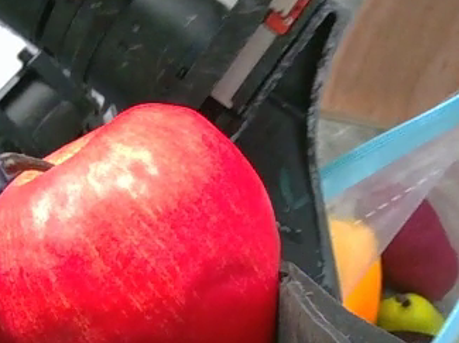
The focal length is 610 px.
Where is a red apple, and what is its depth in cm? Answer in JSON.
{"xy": [124, 242], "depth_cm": 11.7}
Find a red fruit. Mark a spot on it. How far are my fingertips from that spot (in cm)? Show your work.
Where the fingertips would meet: at (127, 273), depth ≈ 14.9 cm
Red fruit: at (420, 259), depth ≈ 34.3 cm
Ahead = object depth - fingertip depth = 34.3 - 14.9 = 19.4 cm
Right of the fingertips ≈ 15.7 cm
Down from the fingertips ≈ 1.7 cm
Total distance = √(ahead² + right² + down²) = √(19.4² + 15.7² + 1.7²) = 25.0 cm
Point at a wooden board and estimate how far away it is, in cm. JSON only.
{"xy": [437, 16], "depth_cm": 52.8}
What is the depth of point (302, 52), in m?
0.212
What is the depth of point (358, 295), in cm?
31.7
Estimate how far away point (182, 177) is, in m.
0.124
